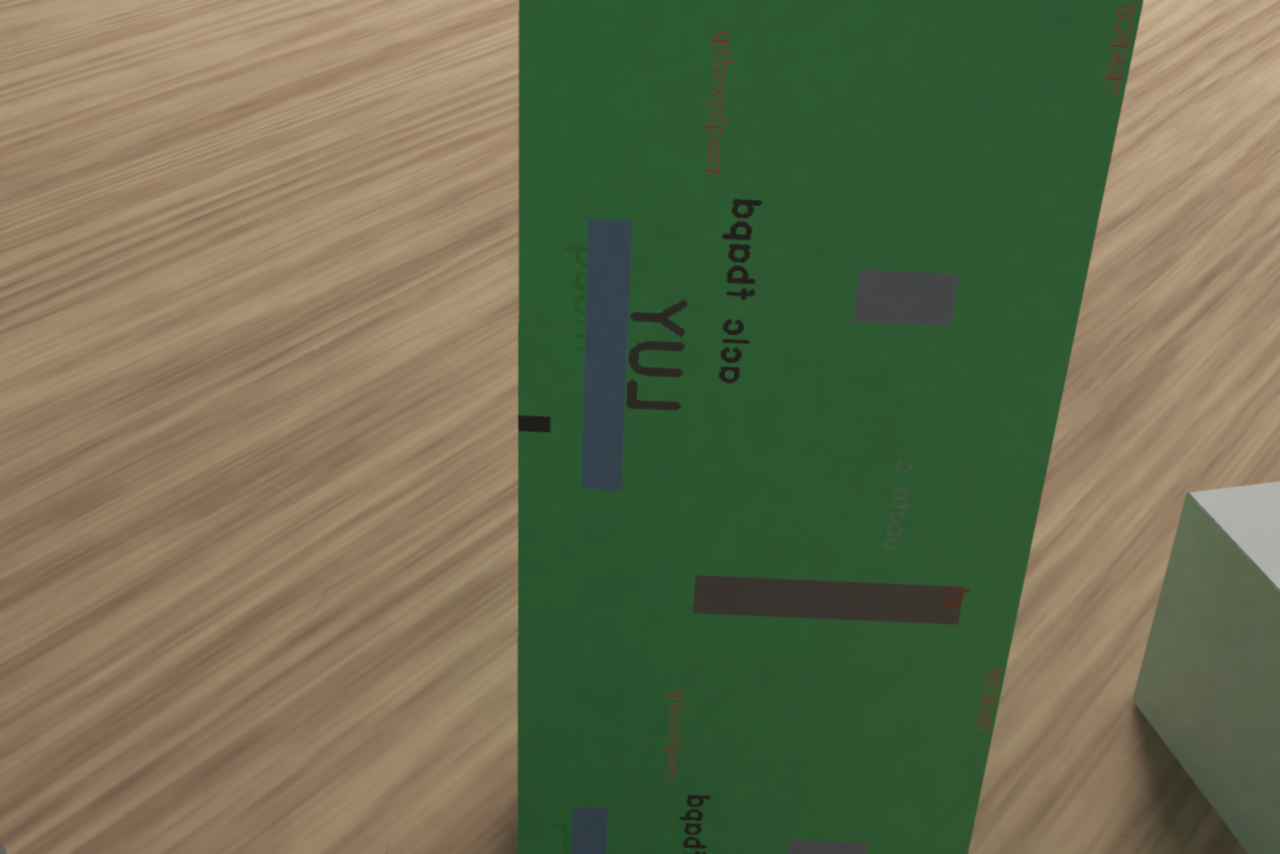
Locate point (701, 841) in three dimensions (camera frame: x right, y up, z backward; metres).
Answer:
(0.009, -0.062, -0.247)

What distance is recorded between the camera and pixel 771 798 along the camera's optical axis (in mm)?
242

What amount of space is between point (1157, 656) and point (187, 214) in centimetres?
35.1

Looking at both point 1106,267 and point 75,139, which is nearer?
point 1106,267

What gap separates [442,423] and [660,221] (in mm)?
259

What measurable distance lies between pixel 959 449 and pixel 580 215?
0.188 feet

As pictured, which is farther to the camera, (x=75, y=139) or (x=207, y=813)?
(x=75, y=139)

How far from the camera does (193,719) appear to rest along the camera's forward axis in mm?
343

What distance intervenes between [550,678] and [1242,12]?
2.216ft

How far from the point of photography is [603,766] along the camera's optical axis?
23.9 centimetres

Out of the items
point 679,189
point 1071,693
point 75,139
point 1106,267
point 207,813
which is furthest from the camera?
point 75,139

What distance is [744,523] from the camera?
216 mm

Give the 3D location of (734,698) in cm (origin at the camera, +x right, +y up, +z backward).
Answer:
(1.3, -3.8, -23.2)

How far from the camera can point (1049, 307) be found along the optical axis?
198mm

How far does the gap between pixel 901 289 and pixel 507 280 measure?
33.1 cm

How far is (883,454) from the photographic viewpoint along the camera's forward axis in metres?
0.210

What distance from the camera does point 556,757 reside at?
23.8 centimetres

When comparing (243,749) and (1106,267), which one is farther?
(1106,267)

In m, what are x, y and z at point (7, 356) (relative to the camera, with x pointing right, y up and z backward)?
(-0.179, 0.020, -0.466)

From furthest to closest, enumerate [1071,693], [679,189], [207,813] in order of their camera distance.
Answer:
[1071,693]
[207,813]
[679,189]

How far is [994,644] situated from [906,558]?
0.065 ft

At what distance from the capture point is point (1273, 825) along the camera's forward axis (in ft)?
1.027

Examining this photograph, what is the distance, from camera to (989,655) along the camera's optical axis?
22.7 cm
